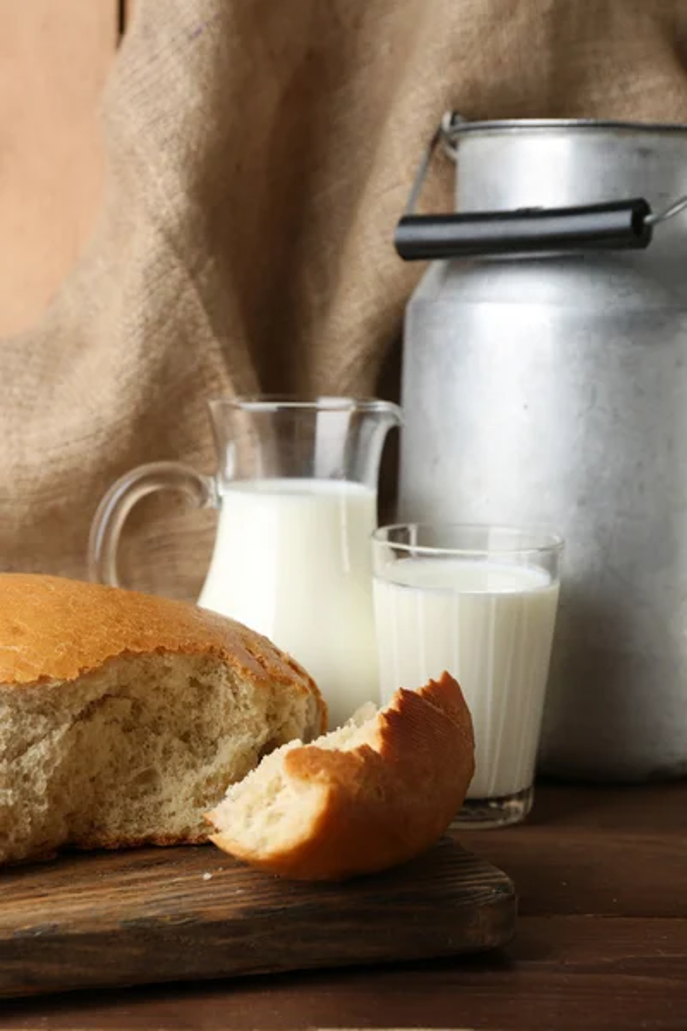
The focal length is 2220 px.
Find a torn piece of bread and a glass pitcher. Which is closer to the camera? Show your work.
Torn piece of bread: pixel (356, 791), depth ~ 71.1 cm
Glass pitcher: pixel (282, 528), depth ~ 90.2 cm
Comparison: 71.1 < 90.2
Closer to the camera: torn piece of bread
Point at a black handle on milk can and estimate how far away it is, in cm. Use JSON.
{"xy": [524, 232], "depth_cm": 88.0}
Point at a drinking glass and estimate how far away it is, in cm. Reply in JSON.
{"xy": [473, 641], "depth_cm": 85.5}
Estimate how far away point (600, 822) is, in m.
0.87
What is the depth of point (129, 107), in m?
0.98
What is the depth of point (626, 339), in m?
0.89
